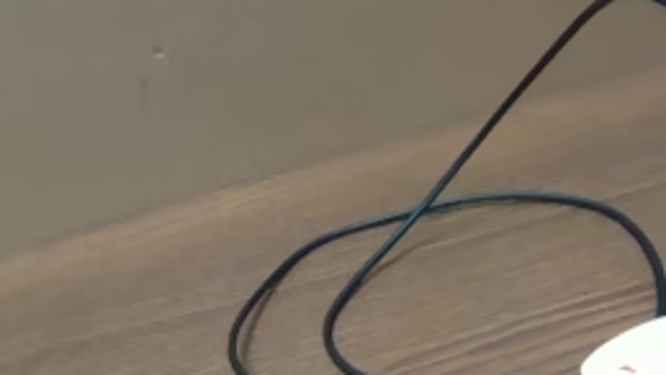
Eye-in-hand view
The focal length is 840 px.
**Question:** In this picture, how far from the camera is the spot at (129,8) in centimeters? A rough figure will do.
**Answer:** 57

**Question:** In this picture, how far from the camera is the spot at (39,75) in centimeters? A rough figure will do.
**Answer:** 58

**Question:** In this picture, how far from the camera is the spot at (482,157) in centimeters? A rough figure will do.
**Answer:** 59

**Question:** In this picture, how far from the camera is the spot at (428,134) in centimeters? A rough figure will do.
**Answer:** 64

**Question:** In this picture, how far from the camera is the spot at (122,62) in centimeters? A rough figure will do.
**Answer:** 59

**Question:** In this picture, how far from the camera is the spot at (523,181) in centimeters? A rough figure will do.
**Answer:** 55

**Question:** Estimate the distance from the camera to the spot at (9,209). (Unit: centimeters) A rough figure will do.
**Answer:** 60

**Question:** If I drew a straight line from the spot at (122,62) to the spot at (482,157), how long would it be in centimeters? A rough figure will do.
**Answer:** 26

